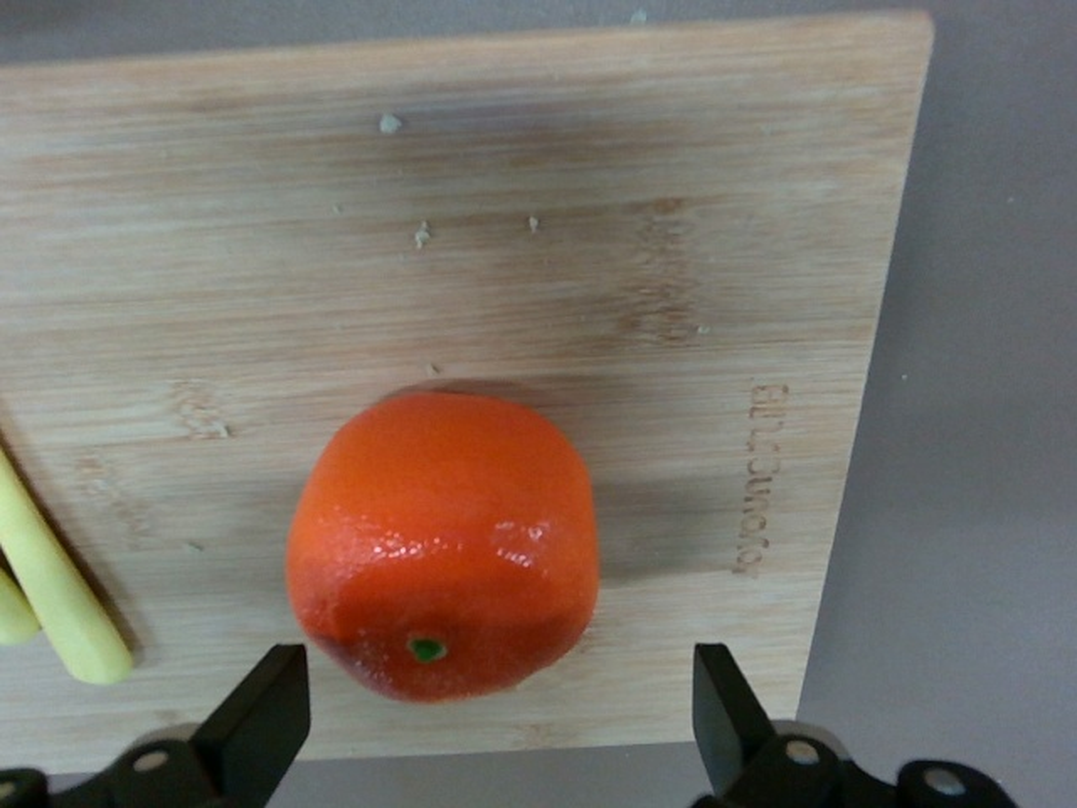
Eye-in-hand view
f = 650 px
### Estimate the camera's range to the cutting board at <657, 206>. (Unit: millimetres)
149

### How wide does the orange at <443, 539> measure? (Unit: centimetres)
6.9

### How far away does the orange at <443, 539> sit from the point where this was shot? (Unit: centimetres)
13.1

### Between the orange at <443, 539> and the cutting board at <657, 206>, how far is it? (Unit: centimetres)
8.8

